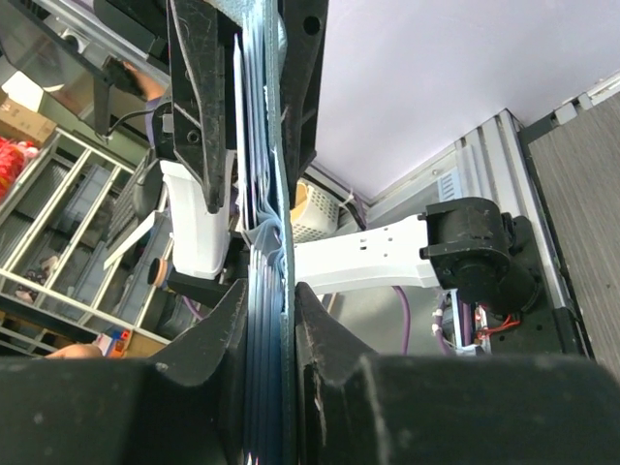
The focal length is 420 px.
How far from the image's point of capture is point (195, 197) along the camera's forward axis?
37.8 centimetres

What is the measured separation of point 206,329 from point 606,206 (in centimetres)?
49.6

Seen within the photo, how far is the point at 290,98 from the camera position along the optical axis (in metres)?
0.16

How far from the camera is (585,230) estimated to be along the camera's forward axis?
18.29 inches

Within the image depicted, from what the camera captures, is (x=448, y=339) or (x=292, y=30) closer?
(x=292, y=30)

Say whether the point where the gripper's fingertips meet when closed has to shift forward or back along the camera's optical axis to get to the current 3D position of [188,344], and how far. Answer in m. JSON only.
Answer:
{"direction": "back", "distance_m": 0.064}

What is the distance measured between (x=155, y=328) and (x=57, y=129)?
204.0 centimetres

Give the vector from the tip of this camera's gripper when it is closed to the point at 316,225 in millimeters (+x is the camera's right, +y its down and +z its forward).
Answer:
(25, -34, 666)

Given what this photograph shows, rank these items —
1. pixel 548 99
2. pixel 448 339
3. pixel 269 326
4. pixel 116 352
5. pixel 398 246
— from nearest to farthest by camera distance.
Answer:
pixel 269 326, pixel 398 246, pixel 448 339, pixel 548 99, pixel 116 352

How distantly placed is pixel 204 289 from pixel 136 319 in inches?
134.09

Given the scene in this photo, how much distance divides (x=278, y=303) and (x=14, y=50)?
2.378ft

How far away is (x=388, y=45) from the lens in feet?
1.97

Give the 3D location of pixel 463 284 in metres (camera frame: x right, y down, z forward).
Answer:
(0.146, 0.050, 0.411)

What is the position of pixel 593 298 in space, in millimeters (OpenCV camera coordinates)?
(272, 64, 422)

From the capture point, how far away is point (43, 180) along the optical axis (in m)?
3.66

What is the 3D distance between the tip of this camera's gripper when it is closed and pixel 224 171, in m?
0.05

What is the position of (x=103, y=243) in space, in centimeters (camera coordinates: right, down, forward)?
(-189.7, 10.3, 369.8)

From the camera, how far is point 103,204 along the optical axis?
3813mm

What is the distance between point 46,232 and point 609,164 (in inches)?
158.73

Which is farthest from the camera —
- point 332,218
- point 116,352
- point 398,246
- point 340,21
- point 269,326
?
point 116,352

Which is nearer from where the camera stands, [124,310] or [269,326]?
[269,326]

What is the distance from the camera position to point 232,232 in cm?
51.5

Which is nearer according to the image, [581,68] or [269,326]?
[269,326]

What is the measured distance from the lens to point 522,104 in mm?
651

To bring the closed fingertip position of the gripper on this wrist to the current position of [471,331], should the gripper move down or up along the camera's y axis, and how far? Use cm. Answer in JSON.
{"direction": "down", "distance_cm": 9.7}

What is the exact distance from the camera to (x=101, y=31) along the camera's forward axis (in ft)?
1.96

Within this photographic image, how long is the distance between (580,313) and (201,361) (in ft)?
1.52
